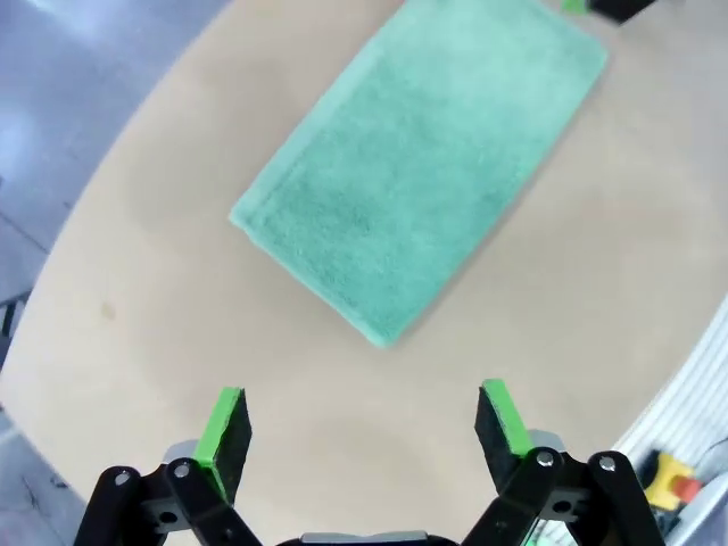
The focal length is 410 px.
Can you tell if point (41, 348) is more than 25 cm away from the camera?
Yep.
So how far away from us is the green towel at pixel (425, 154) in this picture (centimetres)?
Roughly 33.3 cm.
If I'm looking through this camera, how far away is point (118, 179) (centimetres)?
Roughly 34.5 cm.
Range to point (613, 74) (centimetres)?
Roughly 31.7 cm.
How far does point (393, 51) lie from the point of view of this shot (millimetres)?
Roughly 323 mm.
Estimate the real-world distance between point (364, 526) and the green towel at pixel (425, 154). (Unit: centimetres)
Roughly 36.7 cm.
